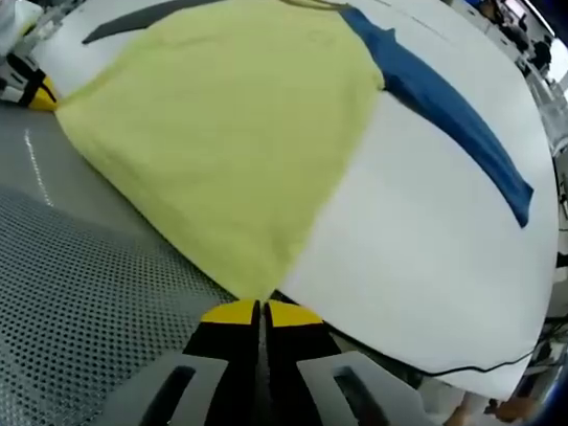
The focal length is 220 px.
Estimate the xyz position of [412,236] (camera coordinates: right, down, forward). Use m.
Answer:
(0.107, 0.020, 0.161)

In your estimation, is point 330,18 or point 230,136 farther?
point 330,18

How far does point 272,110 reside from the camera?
0.18m

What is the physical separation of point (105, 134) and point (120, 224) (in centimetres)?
10.6

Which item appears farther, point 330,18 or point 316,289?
point 330,18

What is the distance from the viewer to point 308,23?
22.2 cm

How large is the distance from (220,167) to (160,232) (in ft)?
0.23

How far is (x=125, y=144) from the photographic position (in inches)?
6.47

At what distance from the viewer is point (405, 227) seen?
162 mm

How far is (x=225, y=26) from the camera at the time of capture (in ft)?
0.69

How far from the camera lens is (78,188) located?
0.511ft

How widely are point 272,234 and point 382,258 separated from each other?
86 millimetres

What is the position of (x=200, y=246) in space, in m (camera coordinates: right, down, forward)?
(-0.060, 0.025, 0.151)

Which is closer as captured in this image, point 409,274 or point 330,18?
point 409,274

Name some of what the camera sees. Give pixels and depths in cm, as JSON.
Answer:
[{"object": "white sheet", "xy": [423, 234], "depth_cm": 16.2}, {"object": "yellow raglan shirt", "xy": [234, 119], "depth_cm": 17.3}]

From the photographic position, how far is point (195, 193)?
6.30 inches

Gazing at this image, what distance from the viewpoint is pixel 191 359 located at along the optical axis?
0.06 m

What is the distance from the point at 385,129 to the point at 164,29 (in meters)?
0.33
